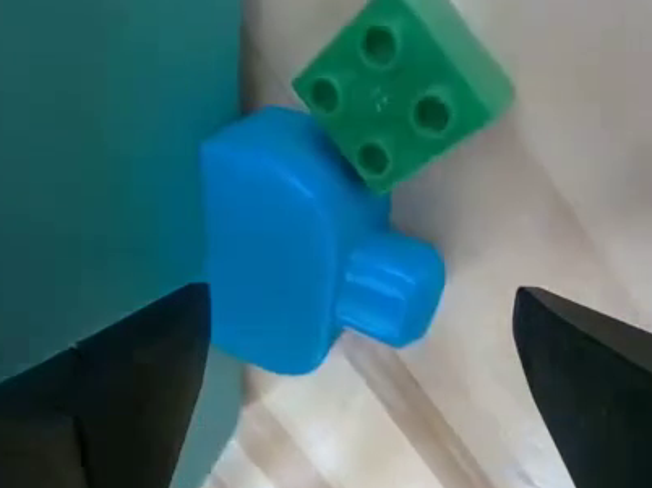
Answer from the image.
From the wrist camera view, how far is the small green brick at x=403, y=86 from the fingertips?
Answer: 1.8 inches
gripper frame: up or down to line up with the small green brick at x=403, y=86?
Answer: up
